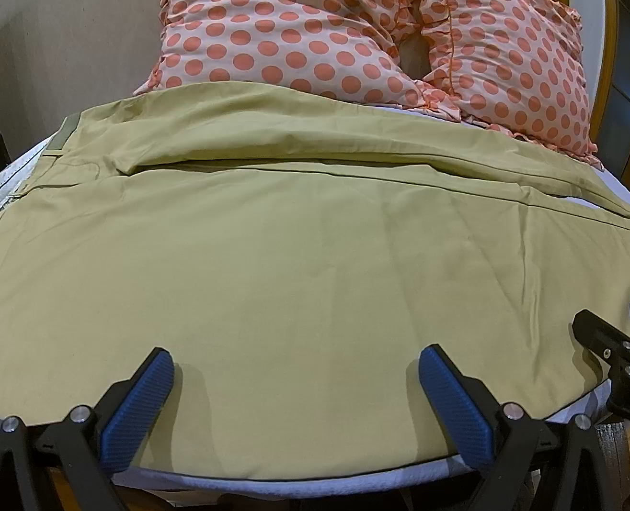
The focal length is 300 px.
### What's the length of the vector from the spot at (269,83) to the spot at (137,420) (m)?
0.41 m

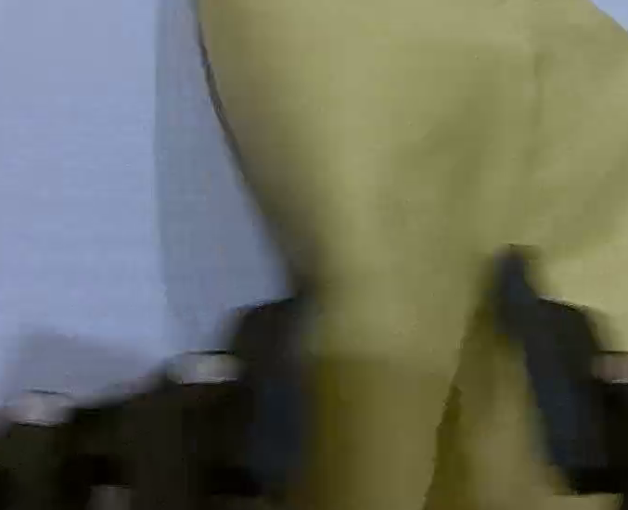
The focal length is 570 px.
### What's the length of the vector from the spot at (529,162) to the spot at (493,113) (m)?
0.02 m

